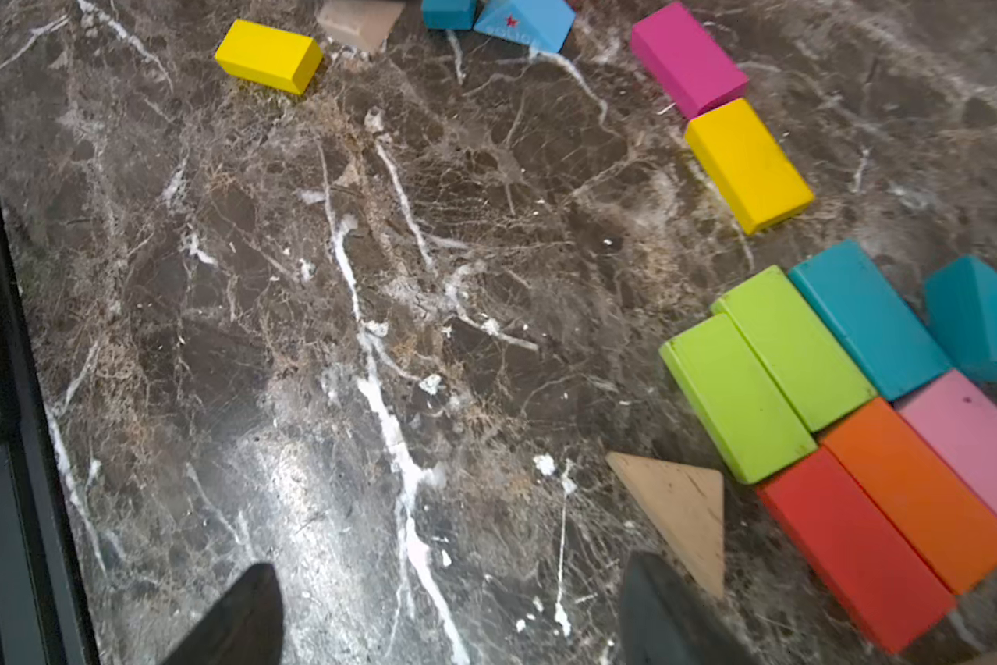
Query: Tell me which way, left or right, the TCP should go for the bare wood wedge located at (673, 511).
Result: Right
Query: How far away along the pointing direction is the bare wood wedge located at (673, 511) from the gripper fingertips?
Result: 7.7 centimetres
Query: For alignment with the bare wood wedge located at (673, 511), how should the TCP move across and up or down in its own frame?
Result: 8.0 centimetres right, then 6.9 centimetres down
